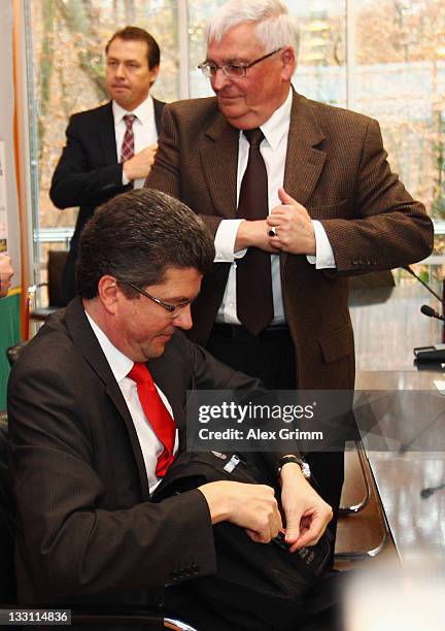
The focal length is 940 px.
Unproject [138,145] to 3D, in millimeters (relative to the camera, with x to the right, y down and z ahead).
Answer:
(-406, -820, 4574)

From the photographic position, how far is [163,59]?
6812 millimetres

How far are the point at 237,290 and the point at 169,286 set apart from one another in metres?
0.70

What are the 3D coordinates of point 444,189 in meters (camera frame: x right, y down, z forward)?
(1.62, -0.92, 6.90)

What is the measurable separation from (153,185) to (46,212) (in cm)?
473

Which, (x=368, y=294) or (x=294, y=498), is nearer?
(x=294, y=498)

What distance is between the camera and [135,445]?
1.62 metres

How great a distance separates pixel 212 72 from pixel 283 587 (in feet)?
4.16

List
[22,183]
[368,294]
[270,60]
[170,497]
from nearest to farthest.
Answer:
[170,497] < [270,60] < [368,294] < [22,183]

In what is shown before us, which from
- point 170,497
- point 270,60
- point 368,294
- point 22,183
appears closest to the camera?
point 170,497

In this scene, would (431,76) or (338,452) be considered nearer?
(338,452)

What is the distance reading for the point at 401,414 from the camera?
2211 mm

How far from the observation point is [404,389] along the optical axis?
8.30 ft

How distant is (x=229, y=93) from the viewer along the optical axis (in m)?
2.30

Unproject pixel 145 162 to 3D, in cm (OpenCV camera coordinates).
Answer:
(-34, -67, 414)

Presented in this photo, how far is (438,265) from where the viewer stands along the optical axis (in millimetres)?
7051

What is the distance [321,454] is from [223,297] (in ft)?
1.53

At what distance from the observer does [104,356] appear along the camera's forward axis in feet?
5.44

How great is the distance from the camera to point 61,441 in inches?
57.9

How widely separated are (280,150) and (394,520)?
3.65 feet

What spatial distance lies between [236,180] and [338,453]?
72cm

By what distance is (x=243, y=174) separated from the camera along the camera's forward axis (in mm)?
2389

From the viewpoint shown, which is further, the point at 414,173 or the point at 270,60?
the point at 414,173
